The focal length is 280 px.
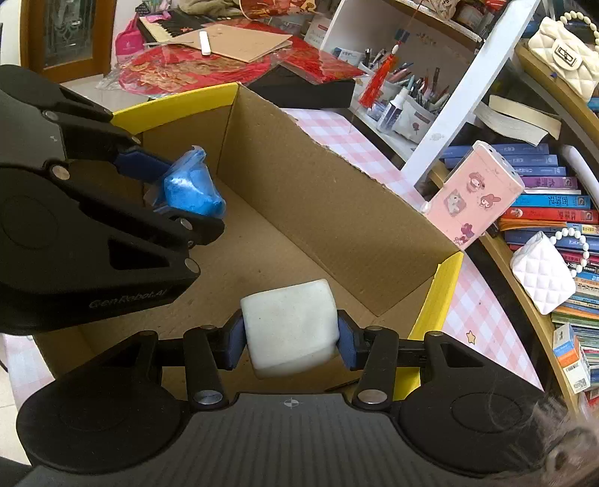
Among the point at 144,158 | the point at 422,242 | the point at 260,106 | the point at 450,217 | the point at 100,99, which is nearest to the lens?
the point at 144,158

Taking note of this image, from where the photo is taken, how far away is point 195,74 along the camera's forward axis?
0.412 metres

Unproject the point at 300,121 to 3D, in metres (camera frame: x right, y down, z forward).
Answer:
(0.017, -0.222, 0.451)

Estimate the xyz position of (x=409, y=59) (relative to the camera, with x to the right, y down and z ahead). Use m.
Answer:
(0.339, -0.539, 0.605)

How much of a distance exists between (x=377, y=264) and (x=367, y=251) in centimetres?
1.4

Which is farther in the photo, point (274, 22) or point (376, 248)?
point (274, 22)

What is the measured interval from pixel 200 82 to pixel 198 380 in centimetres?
48.2

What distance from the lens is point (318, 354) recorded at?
0.384ft

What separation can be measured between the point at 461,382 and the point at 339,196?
0.175m

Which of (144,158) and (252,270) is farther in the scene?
(252,270)

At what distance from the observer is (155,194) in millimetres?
152

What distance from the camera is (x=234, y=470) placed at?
0.036m

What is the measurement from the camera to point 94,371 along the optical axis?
57 mm

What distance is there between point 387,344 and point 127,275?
83 mm

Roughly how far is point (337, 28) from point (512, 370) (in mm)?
804

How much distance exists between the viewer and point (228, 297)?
0.746ft

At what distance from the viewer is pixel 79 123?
99 mm

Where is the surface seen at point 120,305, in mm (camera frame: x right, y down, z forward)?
(-53, 17, 75)

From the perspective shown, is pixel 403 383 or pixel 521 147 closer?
pixel 403 383

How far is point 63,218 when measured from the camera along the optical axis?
6.1 cm

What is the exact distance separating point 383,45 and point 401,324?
80.7cm

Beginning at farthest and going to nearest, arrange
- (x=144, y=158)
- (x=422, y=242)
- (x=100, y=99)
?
(x=100, y=99) → (x=422, y=242) → (x=144, y=158)

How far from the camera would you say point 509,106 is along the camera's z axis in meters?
0.303
